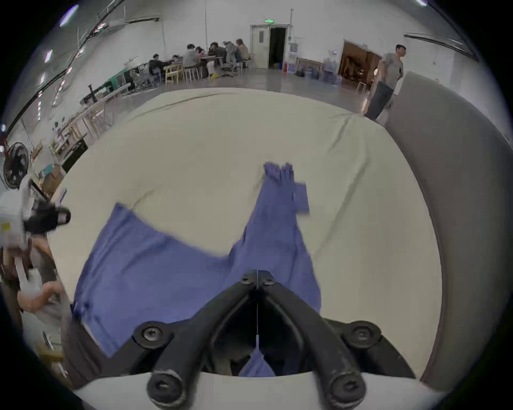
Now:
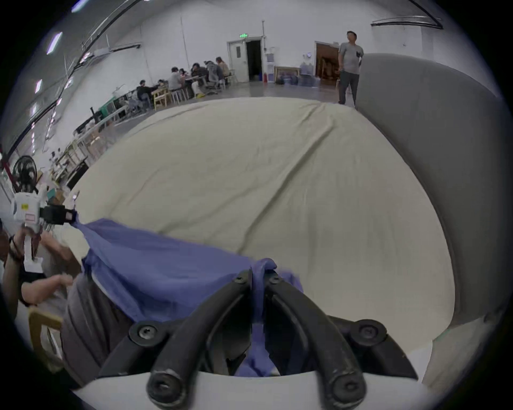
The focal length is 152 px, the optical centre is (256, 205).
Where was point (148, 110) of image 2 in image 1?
[159, 85]
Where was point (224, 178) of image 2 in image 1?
[217, 254]
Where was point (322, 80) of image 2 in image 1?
[344, 79]
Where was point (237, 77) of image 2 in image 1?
[256, 62]
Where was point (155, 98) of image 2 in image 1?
[167, 74]
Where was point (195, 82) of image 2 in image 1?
[211, 62]
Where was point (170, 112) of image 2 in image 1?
[172, 98]
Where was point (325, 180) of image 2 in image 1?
[350, 274]
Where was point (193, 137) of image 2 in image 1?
[186, 149]
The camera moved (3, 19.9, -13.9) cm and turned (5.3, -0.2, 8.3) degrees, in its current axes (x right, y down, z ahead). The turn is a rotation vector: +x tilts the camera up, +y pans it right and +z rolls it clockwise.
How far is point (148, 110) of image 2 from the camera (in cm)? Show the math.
In image 1: (159, 85)
Lens distortion: too large to triangulate
Depth by eye ≈ 408.0 cm
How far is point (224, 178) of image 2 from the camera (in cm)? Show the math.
In image 1: (217, 254)
Lens distortion: small
Corrected for the turn = (217, 254) rotated by (-5.3, 0.2, -8.3) degrees = (225, 275)
Parallax in y = 275 − 178 = 97 px
Pixels from centre = 275 − 205 = 70 px
Depth = (focal length × move down − pixels from centre × move ahead) ÷ parallax = (152 × 19.9 − 70 × (-13.9)) ÷ 97 = (3024.8 − (-973)) ÷ 97 = 3997.8 ÷ 97 = 41.2 cm
